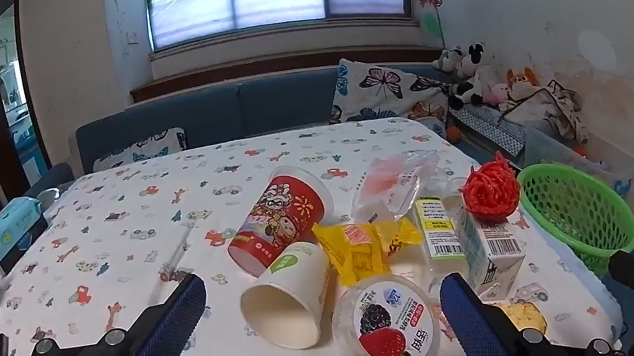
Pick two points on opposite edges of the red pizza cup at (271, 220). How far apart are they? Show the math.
Actual size ~ 13.1 cm
Opposite edges: (232, 259), (317, 178)
Size in the image = sqrt((317 - 232)**2 + (259 - 178)**2) = 117 px
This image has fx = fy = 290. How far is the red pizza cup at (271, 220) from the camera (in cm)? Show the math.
Distance from the camera = focal length * actual size / size in the image = 290 * 13.1 / 117 = 32.5 cm
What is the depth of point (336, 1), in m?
1.841
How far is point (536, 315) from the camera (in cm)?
19.1
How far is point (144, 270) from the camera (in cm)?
33.0
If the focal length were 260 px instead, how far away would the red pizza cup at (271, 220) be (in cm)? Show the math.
Distance from the camera = focal length * actual size / size in the image = 260 * 13.1 / 117 = 29.1 cm
